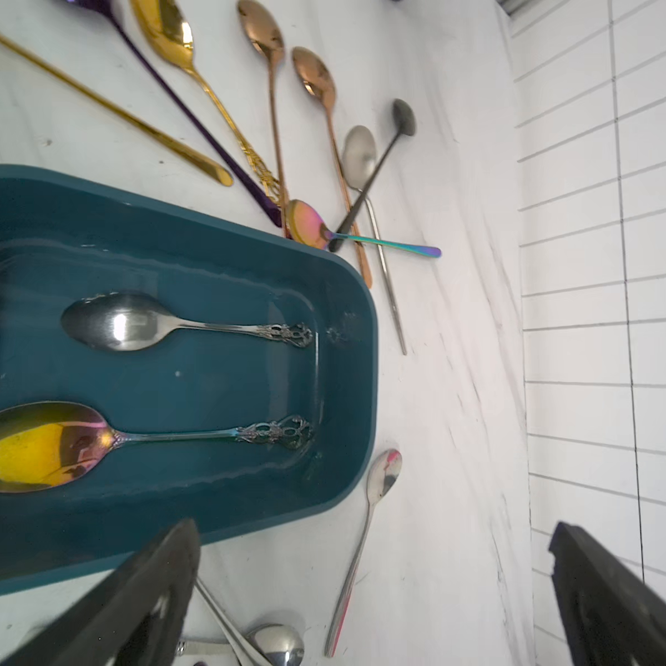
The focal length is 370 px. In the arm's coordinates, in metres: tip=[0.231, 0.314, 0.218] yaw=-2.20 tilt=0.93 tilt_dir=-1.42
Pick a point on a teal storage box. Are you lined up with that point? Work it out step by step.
Teal storage box: pixel (202, 231)
Going straight down, the gripper lands at: (160, 450)
Error right in the picture ≈ -0.002 m
Error up in the picture ≈ 0.120 m
Picture right, in the arm's axes = (cos(yaw), sin(yaw)) = (cos(-2.20), sin(-2.20)) = (-0.589, -0.808)
Picture up, in the arm's axes = (-sin(yaw), cos(yaw)) = (0.808, -0.589)
Move = error right · picture right + error up · picture up = -0.002 · (-0.589, -0.808) + 0.120 · (0.808, -0.589) = (0.098, -0.069) m
Goal = tip + move = (0.231, 0.314) + (0.098, -0.069) = (0.329, 0.245) m
Length of the move = √(0.098² + (-0.069)²) = 0.120 m
Lined up (within 0.02 m)? 0.120 ≥ 0.02, so no
